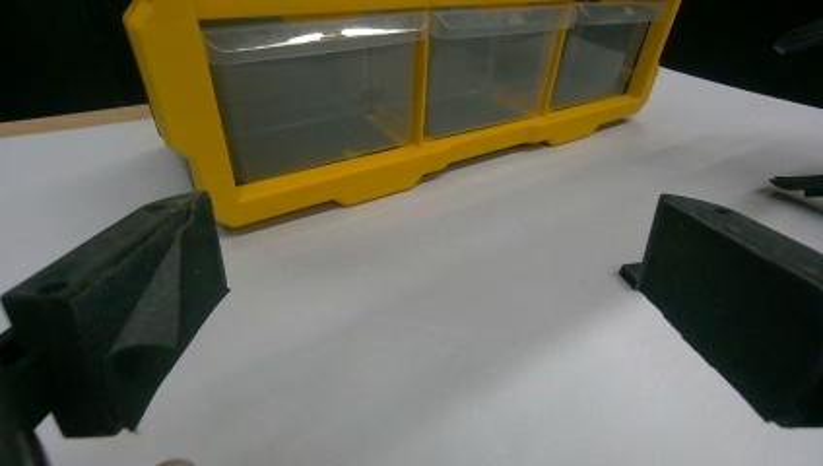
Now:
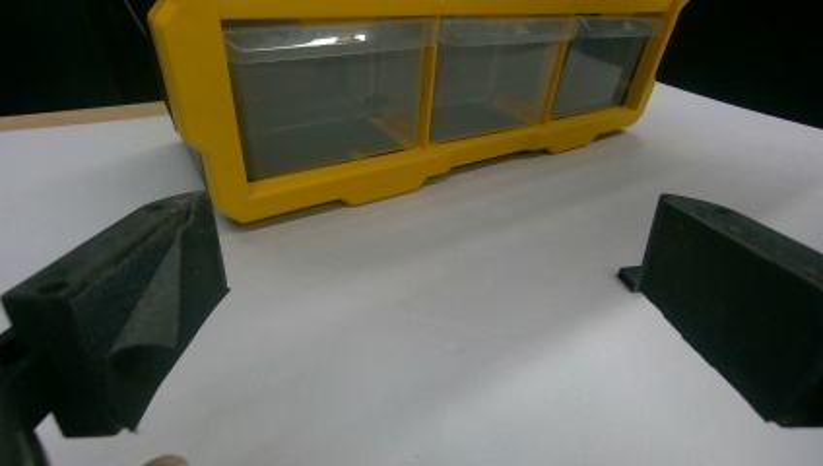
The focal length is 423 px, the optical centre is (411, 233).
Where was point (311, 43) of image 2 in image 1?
[296, 41]
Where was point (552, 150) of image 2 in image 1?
[552, 142]
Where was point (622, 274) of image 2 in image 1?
[624, 272]
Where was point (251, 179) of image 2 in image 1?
[239, 183]
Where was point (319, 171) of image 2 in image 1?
[310, 172]
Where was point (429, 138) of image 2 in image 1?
[424, 134]
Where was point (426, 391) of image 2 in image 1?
[419, 400]
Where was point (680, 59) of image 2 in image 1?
[684, 43]
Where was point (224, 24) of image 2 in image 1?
[202, 24]
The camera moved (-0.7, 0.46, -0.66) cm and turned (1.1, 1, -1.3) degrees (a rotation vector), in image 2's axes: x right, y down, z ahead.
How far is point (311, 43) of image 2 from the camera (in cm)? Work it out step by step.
In image 1: (296, 41)
Lens distortion: small
Corrected for the turn = (296, 41) rotated by (-1.1, -1, 1.3) degrees = (293, 47)
Shift in x = 293 − 311 = -18 px
Pixels from centre = 293 − 411 = -118 px
Depth = (focal length × move right − pixels from centre × move ahead) / shift = (423 × (-0.7) − (-118) × (-0.66)) / (-18) = (-296.1 − 77.88) / (-18) = -373.98 / (-18) = 20.8 cm
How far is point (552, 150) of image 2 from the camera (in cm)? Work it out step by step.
In image 1: (552, 142)
Lens distortion: small
Corrected for the turn = (552, 142) rotated by (-1.1, -1, 1.3) degrees = (545, 154)
Shift in x = 545 − 552 = -7 px, too small to triangulate
Depth ≈ 35.8 cm
